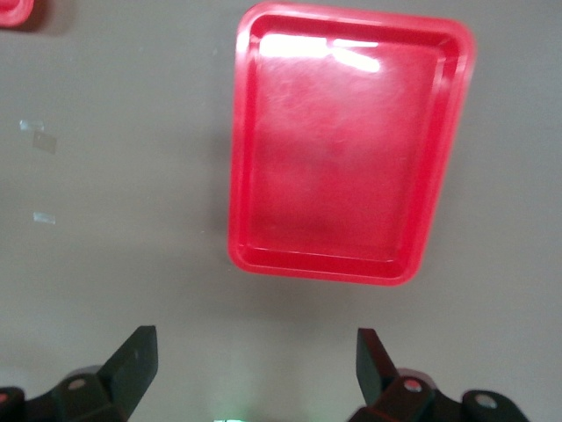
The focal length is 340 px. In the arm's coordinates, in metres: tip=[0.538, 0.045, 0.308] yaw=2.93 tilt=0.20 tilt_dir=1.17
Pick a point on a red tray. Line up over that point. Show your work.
Red tray: at (349, 96)
Going straight down, the gripper lands at: (281, 184)
Gap right in the picture ≈ 0.086 m
Gap up in the picture ≈ 0.113 m
Picture right, in the arm's axes = (cos(yaw), sin(yaw)) = (cos(2.93), sin(2.93)) = (-0.978, 0.210)
Picture up, in the arm's axes = (-sin(yaw), cos(yaw)) = (-0.210, -0.978)
Move = gap right × picture right + gap up × picture up = 0.086 × (-0.978, 0.210) + 0.113 × (-0.210, -0.978) = (-0.108, -0.092) m
Target = tip + move = (0.538, 0.045) + (-0.108, -0.092) = (0.430, -0.047) m
Length of the move = √((-0.108)² + (-0.092)²) = 0.142 m
Lined up to begin with (within 0.02 m)? 0.142 ≥ 0.02, so no
